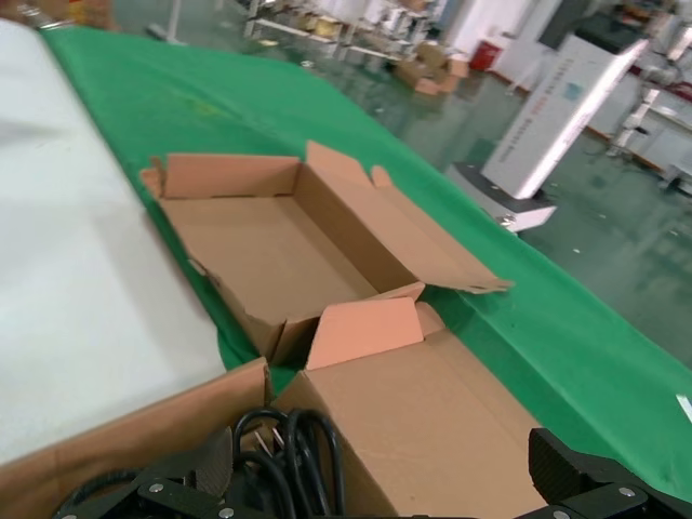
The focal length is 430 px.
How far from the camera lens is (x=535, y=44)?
6.023 metres

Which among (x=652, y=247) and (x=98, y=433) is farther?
(x=652, y=247)

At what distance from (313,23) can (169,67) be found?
4397 millimetres

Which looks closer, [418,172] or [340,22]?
[418,172]

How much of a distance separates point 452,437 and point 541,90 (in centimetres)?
233.3

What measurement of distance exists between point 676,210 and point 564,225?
2.608 m

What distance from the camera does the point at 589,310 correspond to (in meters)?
0.640

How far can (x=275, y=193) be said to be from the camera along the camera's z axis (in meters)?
0.554

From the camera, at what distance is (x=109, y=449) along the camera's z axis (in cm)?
22.7

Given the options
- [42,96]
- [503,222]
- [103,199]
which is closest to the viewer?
[103,199]

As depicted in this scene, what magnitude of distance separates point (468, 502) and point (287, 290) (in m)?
0.245

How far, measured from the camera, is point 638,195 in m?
4.715

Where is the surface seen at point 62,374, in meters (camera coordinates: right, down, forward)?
(-0.200, 0.079, 0.293)

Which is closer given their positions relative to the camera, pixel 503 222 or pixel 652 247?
pixel 503 222

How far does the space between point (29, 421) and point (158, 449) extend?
0.089 meters

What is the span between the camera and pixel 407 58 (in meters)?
5.203

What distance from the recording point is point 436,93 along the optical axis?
508.0cm

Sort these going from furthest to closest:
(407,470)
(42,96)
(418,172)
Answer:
(418,172), (42,96), (407,470)

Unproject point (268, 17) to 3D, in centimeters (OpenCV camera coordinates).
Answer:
(-84.9, -260.3, 447.7)

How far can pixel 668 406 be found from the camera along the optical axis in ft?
1.718

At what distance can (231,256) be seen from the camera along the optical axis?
0.438 metres

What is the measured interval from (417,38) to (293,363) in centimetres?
591.2

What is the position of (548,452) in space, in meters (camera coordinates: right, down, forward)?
(0.060, 0.057, 0.126)
